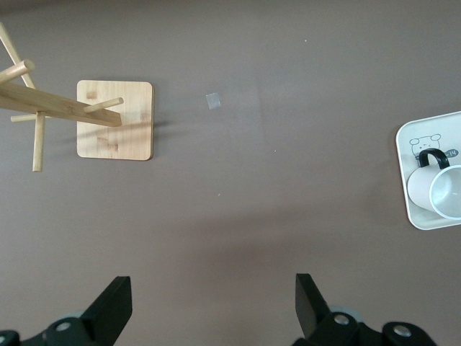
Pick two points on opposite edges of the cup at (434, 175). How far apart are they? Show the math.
Real size ≈ 11.1 cm
Edge pixels: (434, 148), (434, 211)
Size in pixels = 211 − 148 = 63 px
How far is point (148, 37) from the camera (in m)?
0.568
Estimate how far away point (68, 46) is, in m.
0.582
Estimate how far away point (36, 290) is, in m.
0.632
